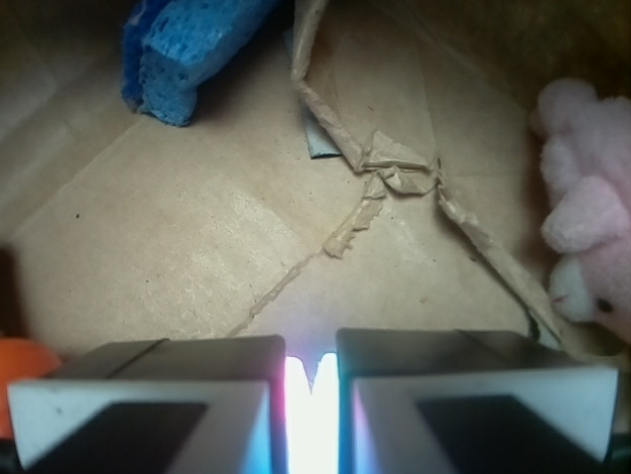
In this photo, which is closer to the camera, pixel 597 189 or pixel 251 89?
pixel 597 189

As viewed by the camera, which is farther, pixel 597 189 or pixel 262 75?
pixel 262 75

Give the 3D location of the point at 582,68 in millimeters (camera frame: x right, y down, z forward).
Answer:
(85, -54, 100)

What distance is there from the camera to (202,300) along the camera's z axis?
0.08 m

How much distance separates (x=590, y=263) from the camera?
7.4cm

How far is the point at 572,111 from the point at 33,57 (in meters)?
0.15

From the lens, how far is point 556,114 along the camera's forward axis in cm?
8.6

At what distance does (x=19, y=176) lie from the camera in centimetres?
8.4

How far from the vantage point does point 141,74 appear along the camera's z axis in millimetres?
80

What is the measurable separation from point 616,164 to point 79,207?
131mm

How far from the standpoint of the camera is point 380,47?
110 mm

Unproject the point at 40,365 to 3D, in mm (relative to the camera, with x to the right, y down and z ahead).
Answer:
(-57, 27, 61)

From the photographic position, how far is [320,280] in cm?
8.6

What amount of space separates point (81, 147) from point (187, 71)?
1.67 inches

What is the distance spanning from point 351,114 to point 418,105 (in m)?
0.02

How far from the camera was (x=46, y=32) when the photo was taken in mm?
85

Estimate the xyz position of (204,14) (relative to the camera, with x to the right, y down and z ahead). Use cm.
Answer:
(-2.6, -5.2, 7.4)

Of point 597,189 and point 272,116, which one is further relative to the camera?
point 272,116

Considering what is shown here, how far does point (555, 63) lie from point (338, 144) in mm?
78

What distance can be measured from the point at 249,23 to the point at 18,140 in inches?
2.92

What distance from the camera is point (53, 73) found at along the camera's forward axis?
0.09m
